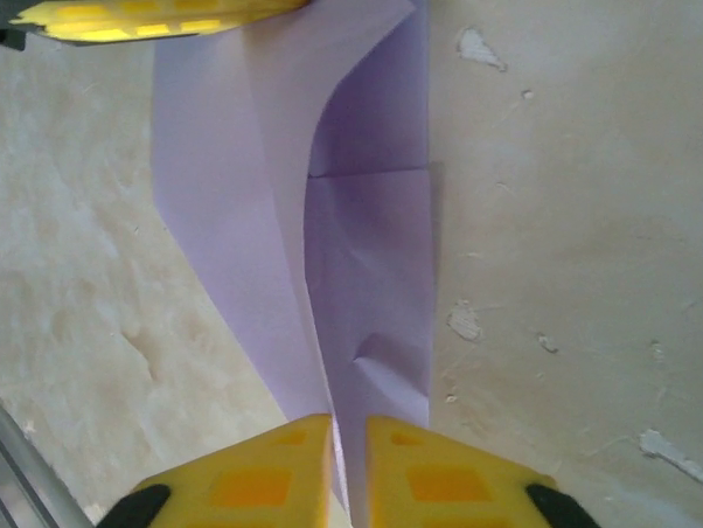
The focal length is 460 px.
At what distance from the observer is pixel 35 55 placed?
0.655 feet

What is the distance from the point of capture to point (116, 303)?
168 millimetres

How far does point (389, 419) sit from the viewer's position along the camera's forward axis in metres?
0.087

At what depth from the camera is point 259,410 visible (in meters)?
0.128

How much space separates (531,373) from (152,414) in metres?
0.128

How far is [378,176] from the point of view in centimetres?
10.4

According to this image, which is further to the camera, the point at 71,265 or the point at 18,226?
the point at 18,226

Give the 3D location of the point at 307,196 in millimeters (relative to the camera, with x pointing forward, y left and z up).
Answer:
(115, 11, 17)

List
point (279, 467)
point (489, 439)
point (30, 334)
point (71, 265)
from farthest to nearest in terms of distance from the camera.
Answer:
point (30, 334)
point (71, 265)
point (489, 439)
point (279, 467)

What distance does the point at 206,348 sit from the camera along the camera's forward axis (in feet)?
0.459

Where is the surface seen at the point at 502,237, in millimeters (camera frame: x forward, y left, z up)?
(89, -29, 5)

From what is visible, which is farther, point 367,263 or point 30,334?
point 30,334

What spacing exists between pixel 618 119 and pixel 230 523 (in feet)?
0.283

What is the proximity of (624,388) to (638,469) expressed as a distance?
1.4cm

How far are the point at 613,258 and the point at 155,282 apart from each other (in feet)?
0.440

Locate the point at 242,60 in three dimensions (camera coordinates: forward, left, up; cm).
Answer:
(12.8, 3.1, 5.7)

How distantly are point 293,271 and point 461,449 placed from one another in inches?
2.40

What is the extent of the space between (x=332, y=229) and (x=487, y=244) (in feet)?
0.121

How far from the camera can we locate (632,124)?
77mm

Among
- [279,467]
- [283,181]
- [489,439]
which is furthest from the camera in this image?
[283,181]

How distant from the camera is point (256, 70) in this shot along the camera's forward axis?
0.409 ft

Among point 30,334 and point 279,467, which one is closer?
point 279,467

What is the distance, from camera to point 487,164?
0.091 m
